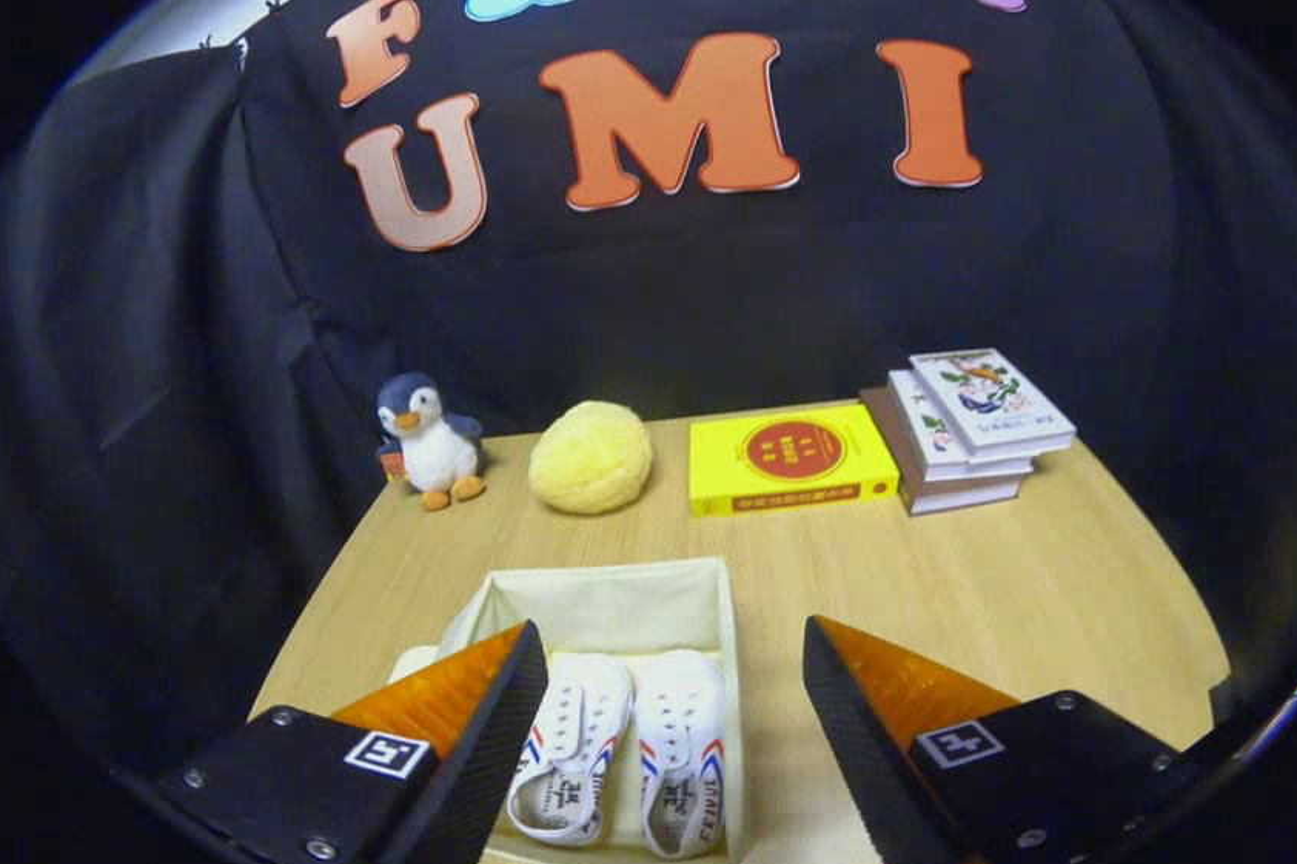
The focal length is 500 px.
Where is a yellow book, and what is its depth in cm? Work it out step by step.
Pixel: (794, 459)
Edge pixels: (691, 470), (887, 448)
Apparent size = √((887 - 691)² + (470 - 448)²) = 197 px
Actual size ≈ 27.2 cm
Distance = focal length · actual size / apparent size = 500 · 27.2 / 197 = 69.0 cm
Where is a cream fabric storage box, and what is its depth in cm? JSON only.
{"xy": [604, 589], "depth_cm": 37.5}
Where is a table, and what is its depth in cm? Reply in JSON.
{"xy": [1020, 593], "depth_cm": 42.3}
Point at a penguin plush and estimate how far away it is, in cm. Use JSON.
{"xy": [427, 442], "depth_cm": 71.3}
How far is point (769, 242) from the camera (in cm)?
76.0
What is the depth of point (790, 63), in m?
0.56
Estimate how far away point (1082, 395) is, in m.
0.80
